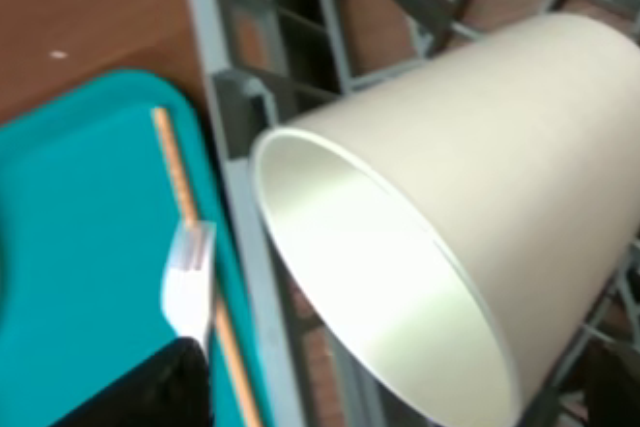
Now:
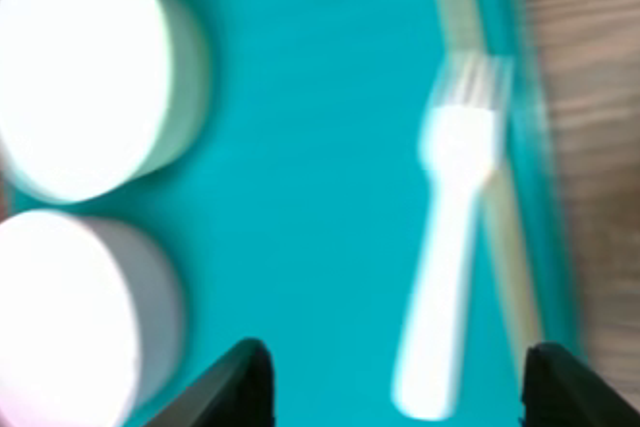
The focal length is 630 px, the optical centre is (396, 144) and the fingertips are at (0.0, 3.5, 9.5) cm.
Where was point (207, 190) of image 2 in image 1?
[2, 372]
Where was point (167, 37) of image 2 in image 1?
out of view
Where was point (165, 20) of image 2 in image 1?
out of view
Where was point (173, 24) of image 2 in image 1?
out of view
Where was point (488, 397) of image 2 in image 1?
out of view
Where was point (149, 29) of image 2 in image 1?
out of view
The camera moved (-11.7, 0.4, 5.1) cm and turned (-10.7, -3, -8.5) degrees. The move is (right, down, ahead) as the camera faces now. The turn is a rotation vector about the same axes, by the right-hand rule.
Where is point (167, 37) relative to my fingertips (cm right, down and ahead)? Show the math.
In image 1: out of view, so can't triangulate
Depth ≈ 27.7 cm
Right of the camera = (x - centre x) · depth / focal length = (167 - 396) · 27.7 / 630 = -10.1 cm
Down from the camera = (y - centre y) · depth / focal length = (37 - 144) · 27.7 / 630 = -4.7 cm
Offset = (right, down, depth) - fingertips = (-10.1, -4.7, 27.7) - (0.0, 3.5, 9.5) = (-10.1, -8.2, 18.2) cm
Between the fingers? no
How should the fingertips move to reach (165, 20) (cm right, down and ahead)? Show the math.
In image 1: out of view, so can't triangulate
Depth ≈ 27.9 cm
Right of the camera = (x - centre x) · depth / focal length = (165 - 396) · 27.9 / 630 = -10.2 cm
Down from the camera = (y - centre y) · depth / focal length = (20 - 144) · 27.9 / 630 = -5.5 cm
Offset = (right, down, depth) - fingertips = (-10.2, -5.5, 27.9) - (0.0, 3.5, 9.5) = (-10.2, -9.0, 18.4) cm
Between the fingers? no
